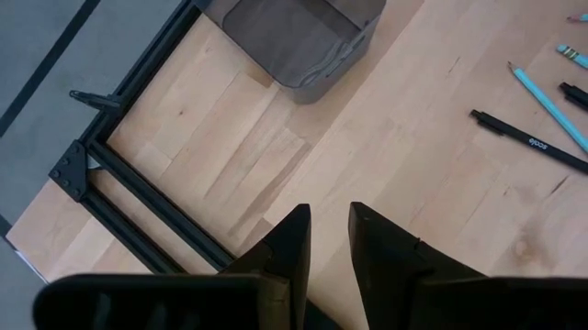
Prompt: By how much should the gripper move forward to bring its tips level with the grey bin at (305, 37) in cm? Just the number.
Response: 31.4

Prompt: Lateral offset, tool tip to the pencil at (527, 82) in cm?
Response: right 24.5

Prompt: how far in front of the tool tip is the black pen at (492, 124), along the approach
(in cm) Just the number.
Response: 22.4

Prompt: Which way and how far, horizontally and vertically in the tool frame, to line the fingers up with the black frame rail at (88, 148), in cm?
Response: left 28.4, down 5.2

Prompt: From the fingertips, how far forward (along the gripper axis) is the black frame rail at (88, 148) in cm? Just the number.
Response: 27.4

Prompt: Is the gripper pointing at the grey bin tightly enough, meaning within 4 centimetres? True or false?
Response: false

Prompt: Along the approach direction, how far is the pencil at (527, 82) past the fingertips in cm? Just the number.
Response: 24.2

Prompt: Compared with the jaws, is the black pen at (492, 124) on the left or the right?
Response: right

